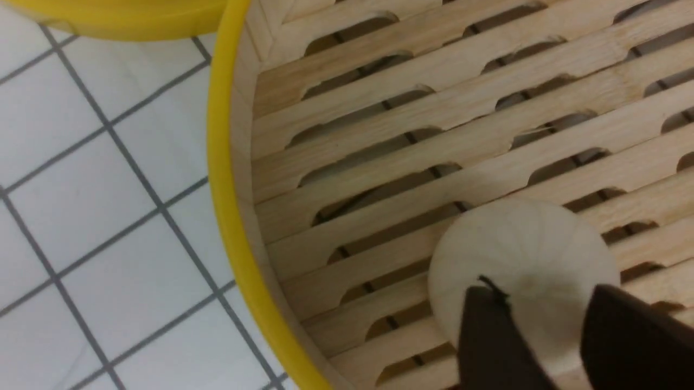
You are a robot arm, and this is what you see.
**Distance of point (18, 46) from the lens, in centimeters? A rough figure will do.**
20 cm

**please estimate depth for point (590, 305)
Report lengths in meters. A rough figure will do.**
0.11 m

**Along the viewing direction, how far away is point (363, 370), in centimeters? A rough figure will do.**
15 cm

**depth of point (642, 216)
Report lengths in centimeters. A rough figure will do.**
16 cm

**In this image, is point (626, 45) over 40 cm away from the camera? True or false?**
false

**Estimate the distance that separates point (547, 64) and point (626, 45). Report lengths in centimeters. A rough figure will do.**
3 cm

